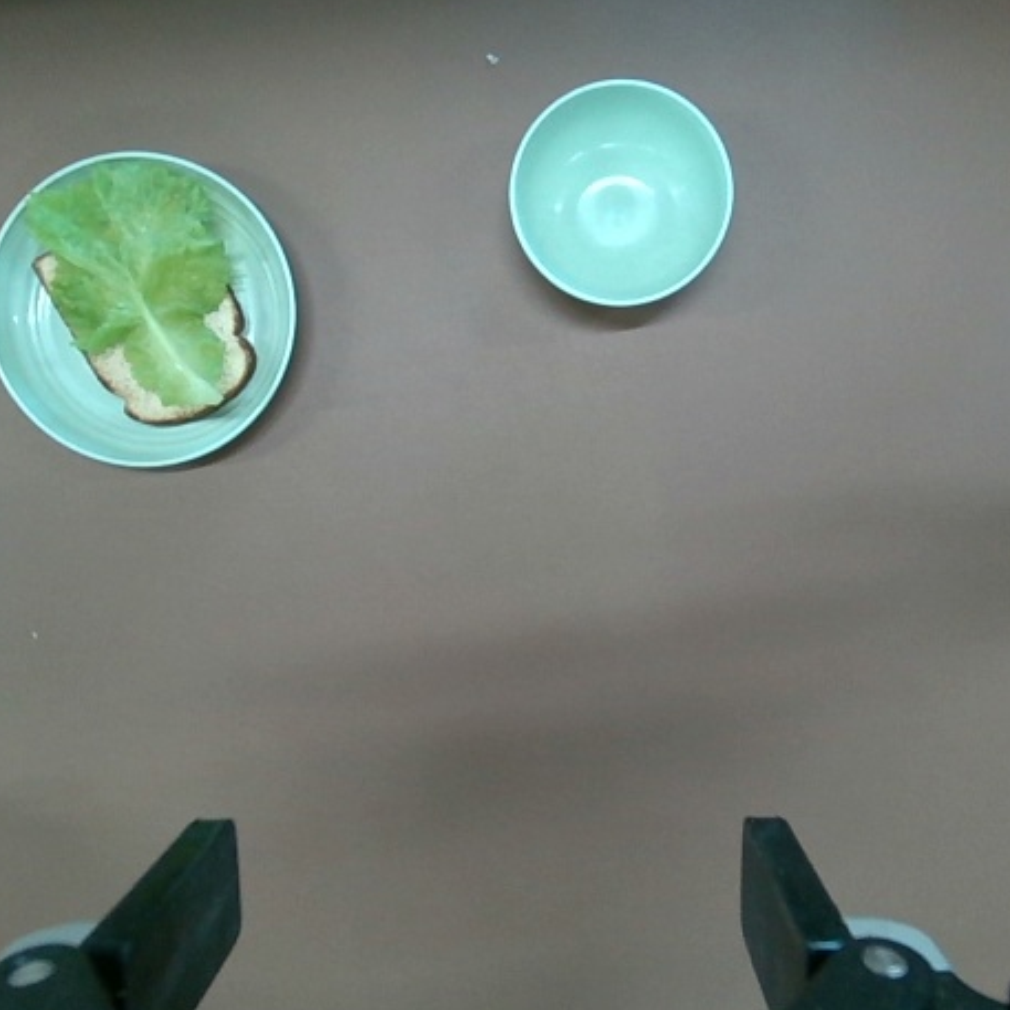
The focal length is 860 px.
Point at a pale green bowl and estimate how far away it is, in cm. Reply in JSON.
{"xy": [619, 177], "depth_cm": 55.2}
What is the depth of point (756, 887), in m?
0.138
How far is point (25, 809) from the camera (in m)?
0.594
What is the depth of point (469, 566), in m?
0.583
